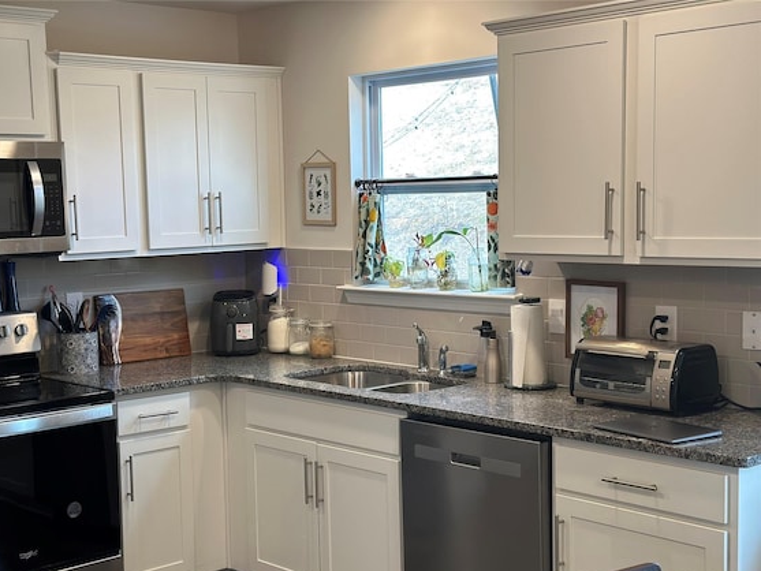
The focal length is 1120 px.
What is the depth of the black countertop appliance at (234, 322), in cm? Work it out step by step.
Opposite edges: (234, 289), (234, 355)
Real size ≈ 28.8 cm
Size in the image = 355 − 289 = 66 px
Distance from the camera = focal length × real size / size in the image = 1120 × 28.8 / 66 = 488.7 cm
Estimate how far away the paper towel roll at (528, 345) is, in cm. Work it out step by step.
Opposite edges: (528, 302), (528, 387)
Real size ≈ 29.3 cm
Size in the image = 387 − 302 = 85 px
Distance from the camera = focal length × real size / size in the image = 1120 × 29.3 / 85 = 386.1 cm
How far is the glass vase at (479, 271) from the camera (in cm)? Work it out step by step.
Opposite edges: (478, 256), (478, 292)
Real size ≈ 13.5 cm
Size in the image = 292 − 256 = 36 px
Distance from the camera = focal length × real size / size in the image = 1120 × 13.5 / 36 = 420.0 cm
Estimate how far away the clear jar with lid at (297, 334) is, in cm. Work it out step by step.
Opposite edges: (298, 318), (298, 355)
Real size ≈ 15.9 cm
Size in the image = 355 − 318 = 37 px
Distance from the camera = focal length × real size / size in the image = 1120 × 15.9 / 37 = 481.3 cm
